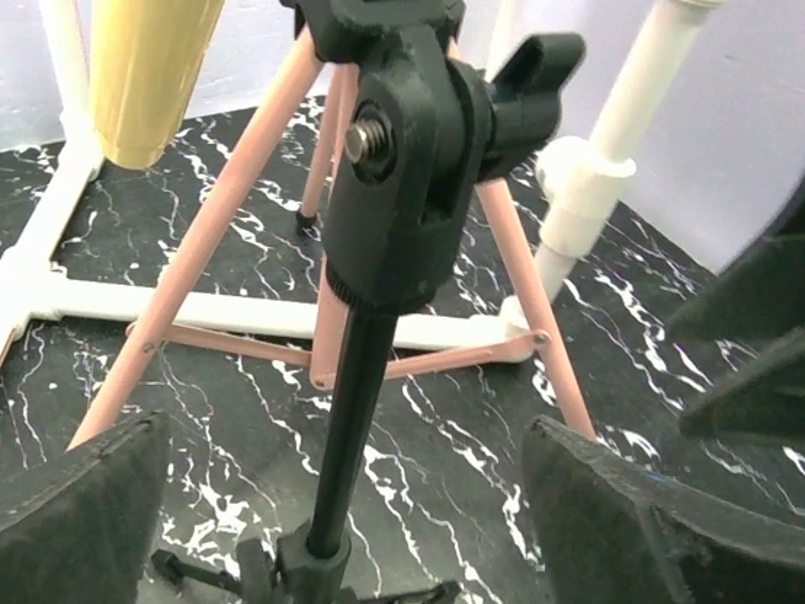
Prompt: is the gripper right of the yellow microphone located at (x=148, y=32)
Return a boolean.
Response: true

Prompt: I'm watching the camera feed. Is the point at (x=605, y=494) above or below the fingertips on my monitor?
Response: below

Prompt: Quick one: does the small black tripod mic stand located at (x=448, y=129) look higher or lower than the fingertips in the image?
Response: higher

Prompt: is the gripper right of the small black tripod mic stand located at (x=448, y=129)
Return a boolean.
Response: false

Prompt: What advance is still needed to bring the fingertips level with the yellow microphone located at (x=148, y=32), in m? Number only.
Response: 0.11

